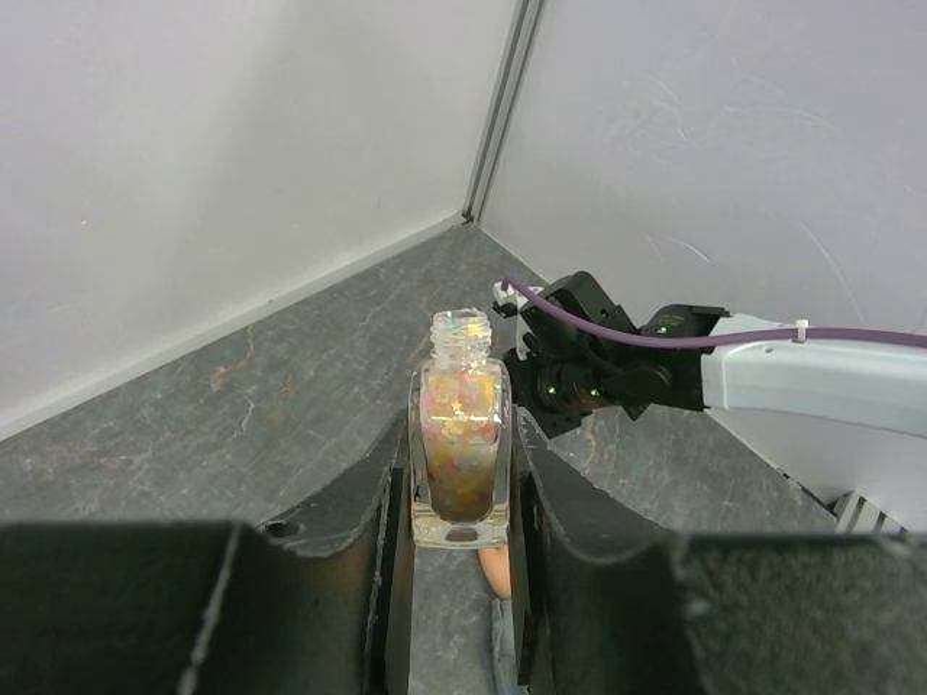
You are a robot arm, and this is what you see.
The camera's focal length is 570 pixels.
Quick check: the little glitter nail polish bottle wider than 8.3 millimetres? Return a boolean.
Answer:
True
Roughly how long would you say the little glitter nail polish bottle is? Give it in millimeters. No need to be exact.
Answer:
My estimate is 49 millimetres.
